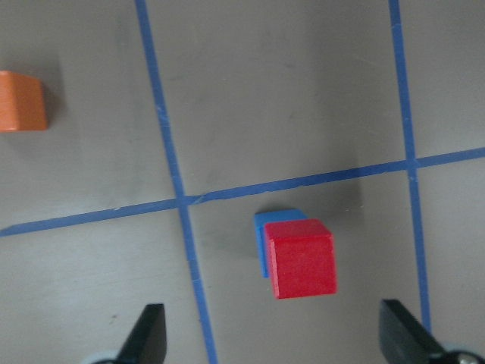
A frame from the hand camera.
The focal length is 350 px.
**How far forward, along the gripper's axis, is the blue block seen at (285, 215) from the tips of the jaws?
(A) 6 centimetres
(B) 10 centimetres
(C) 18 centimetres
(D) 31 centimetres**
(C) 18 centimetres

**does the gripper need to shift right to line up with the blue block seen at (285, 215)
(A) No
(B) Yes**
(B) Yes

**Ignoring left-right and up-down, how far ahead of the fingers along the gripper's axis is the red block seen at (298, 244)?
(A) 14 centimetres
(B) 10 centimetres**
(B) 10 centimetres

